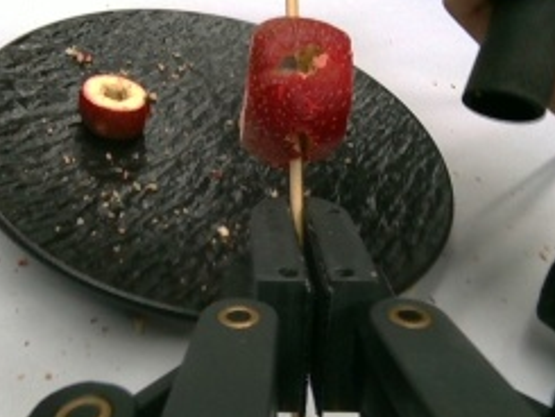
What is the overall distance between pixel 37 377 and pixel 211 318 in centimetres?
9.6

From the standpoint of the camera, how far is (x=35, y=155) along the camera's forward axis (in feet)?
0.587

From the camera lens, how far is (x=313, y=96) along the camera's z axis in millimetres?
78

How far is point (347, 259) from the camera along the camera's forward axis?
0.270 feet

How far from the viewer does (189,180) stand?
20.2 cm

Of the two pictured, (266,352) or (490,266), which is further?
(490,266)

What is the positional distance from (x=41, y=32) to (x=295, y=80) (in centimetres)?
20.1

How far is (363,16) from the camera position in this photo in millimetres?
412

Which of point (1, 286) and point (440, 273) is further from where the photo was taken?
point (440, 273)

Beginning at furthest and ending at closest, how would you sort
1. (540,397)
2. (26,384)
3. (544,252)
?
(544,252)
(540,397)
(26,384)

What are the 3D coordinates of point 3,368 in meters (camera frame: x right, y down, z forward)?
(-0.080, 0.046, 0.137)

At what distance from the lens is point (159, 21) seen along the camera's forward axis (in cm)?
27.1

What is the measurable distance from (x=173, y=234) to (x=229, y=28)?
6.30 inches

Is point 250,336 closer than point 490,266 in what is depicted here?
Yes

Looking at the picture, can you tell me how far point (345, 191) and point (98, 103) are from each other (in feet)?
0.362

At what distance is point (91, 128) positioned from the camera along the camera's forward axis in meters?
0.198

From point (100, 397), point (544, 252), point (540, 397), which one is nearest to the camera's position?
point (100, 397)

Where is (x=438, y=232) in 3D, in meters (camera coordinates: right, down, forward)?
(0.063, 0.009, 0.199)

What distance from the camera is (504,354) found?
192mm

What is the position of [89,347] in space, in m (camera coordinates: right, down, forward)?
(-0.059, 0.043, 0.149)

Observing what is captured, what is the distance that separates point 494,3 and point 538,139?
8.16 inches

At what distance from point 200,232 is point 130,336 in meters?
0.045

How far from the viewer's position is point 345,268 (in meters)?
0.080
